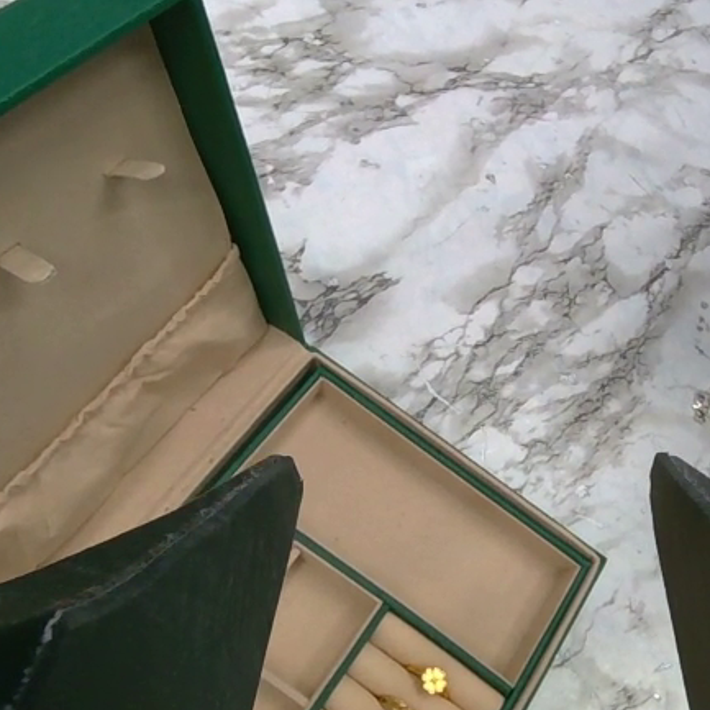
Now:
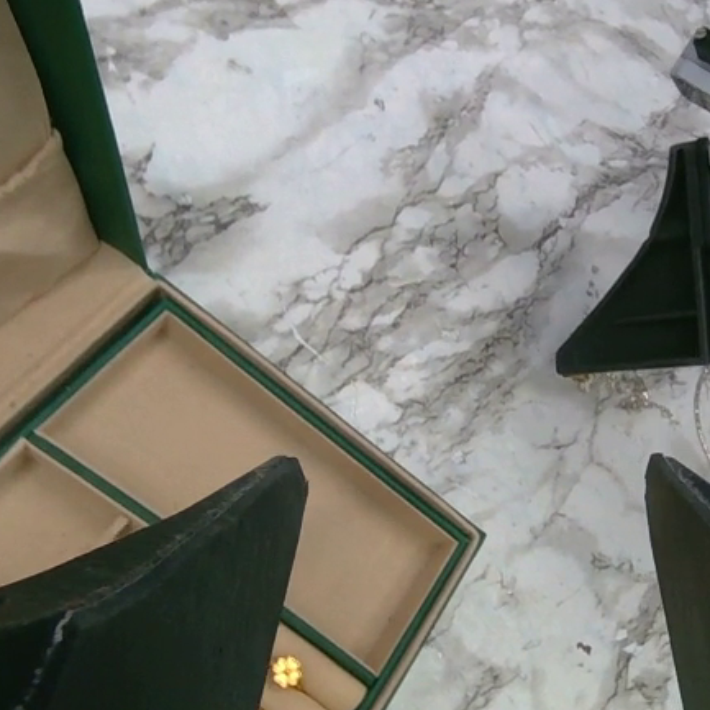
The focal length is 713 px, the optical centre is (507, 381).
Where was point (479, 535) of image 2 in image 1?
[600, 559]
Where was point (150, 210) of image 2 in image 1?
[305, 294]
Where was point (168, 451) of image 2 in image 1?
[328, 494]
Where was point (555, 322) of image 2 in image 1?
[667, 358]
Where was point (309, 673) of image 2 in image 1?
[453, 682]
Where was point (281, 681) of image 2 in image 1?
[429, 688]
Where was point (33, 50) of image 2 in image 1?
[217, 188]
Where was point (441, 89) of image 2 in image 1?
[546, 156]
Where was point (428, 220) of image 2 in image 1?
[541, 276]
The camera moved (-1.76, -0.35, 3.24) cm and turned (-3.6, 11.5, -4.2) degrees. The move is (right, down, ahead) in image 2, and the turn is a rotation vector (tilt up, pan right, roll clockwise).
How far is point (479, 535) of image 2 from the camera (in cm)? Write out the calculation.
In image 1: (600, 559)
Lens distortion: small
Without the rotation = (600, 559) rotated by (3.6, -11.5, 4.2) degrees = (445, 512)
Disparity in x = 445 - 479 = -34 px
Pixels from centre = 445 - 507 = -62 px
Depth = (focal length * move right - pixels from centre * move ahead) / disparity = (713 * (-1.76) - (-62) * 3.24) / (-34) = (-1254.88 - (-200.88)) / (-34) = -1054 / (-34) = 31.0 cm
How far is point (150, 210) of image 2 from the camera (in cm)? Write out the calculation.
In image 1: (305, 294)
Lens distortion: small
Without the rotation = (305, 294) rotated by (3.6, -11.5, 4.2) degrees = (145, 217)
Disparity in y = 217 - 210 = 7 px, too small to triangulate
Estimated depth ≈ 33.2 cm
